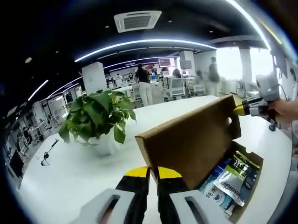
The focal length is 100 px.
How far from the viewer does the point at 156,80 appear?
15.913ft

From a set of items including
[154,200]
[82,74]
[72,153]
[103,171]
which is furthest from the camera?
[82,74]

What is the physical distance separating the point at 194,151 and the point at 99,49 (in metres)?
4.073

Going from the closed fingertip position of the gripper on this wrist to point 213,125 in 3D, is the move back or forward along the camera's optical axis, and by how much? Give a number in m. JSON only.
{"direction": "forward", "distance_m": 0.046}

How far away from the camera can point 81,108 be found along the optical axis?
10.74 inches

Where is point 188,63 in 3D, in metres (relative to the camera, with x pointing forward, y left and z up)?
(2.962, -1.276, 2.114)

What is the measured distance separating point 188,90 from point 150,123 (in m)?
2.915

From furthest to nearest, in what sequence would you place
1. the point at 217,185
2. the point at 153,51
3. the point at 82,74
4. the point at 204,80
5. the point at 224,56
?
the point at 153,51
the point at 82,74
the point at 224,56
the point at 204,80
the point at 217,185

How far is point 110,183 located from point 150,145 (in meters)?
0.302

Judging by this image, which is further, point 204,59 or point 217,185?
point 204,59

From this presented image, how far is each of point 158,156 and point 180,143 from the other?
36mm

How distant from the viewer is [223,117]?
0.195m

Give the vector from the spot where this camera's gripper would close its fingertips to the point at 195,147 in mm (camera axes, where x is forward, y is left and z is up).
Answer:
(19, -70, 9)

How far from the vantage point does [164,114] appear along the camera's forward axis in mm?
731

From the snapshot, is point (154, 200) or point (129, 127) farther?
point (129, 127)

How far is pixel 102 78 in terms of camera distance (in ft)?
14.356

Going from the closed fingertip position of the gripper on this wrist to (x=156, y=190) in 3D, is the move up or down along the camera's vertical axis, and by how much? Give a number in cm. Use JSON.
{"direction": "down", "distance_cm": 16.5}

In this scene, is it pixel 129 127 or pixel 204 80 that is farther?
pixel 204 80

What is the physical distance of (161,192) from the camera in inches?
2.39

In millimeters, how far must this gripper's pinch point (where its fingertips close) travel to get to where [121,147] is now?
377

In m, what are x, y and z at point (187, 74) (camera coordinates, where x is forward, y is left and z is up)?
(3.177, -1.277, 1.731)

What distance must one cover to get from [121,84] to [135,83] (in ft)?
8.398

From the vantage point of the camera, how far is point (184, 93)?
2.689m

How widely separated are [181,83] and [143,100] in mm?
1156

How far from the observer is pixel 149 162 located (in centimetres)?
11.0

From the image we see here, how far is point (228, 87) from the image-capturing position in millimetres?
3266

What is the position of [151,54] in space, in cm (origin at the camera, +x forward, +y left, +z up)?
(486.3, 11.0, 398.2)
